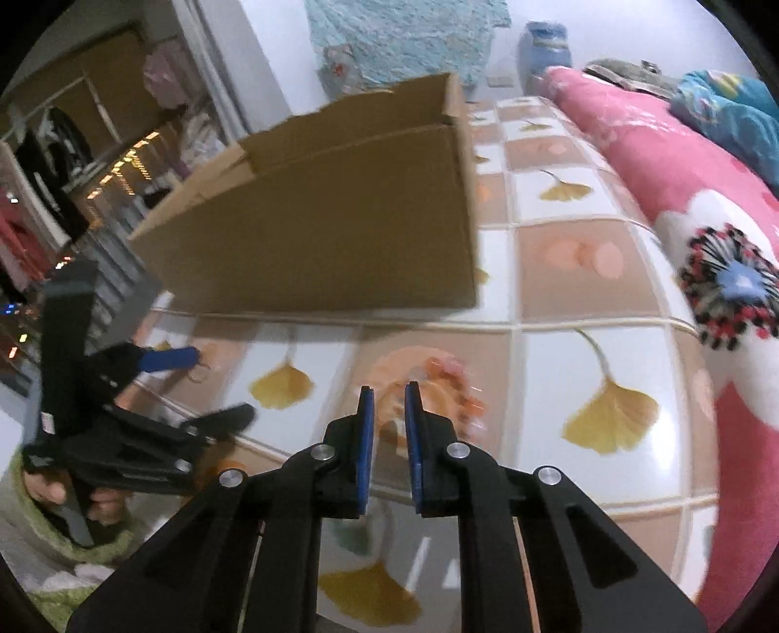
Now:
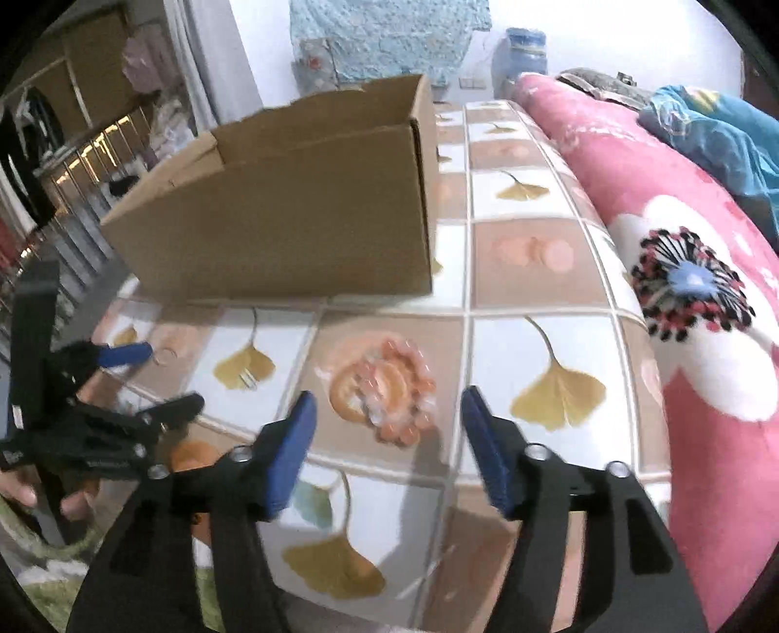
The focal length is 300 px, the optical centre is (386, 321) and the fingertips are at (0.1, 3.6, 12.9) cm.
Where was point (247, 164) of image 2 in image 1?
[279, 172]
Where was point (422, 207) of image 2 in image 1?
[462, 211]
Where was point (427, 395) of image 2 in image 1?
[474, 418]
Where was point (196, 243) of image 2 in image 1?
[228, 255]
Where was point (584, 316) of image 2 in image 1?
[637, 327]
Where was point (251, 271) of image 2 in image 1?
[286, 284]
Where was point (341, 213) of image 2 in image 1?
[375, 220]
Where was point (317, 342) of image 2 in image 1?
[357, 360]
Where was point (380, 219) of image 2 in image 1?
[418, 225]
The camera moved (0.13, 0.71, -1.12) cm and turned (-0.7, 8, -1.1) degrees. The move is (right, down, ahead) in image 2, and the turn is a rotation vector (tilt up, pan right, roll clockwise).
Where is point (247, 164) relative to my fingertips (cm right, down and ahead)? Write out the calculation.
Same point in image 1: (279, 172)
Lens distortion: too large to triangulate
Depth ≈ 13.0 cm
Right of the camera ≈ -7.4 cm
Down from the camera ≈ -8.3 cm
Offset = (right, down, depth) - fingertips = (-7.4, -8.3, 13.0) - (0.1, 3.6, 12.9) = (-7.5, -11.9, 0.1) cm
Is that point where the fingertips would close? no
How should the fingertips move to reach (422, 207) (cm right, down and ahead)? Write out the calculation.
Same point in image 1: (462, 211)
Lens distortion: small
Corrected for the turn = (462, 211) rotated by (0.7, -8, 1.1) degrees = (421, 211)
Parallax in y = 211 - 207 = 4 px, too small to triangulate
Depth ≈ 14.1 cm
Right of the camera ≈ 1.8 cm
Down from the camera ≈ -5.7 cm
Offset = (right, down, depth) - fingertips = (1.8, -5.7, 14.1) - (0.1, 3.6, 12.9) = (1.7, -9.3, 1.2) cm
Is that point where the fingertips would close? no
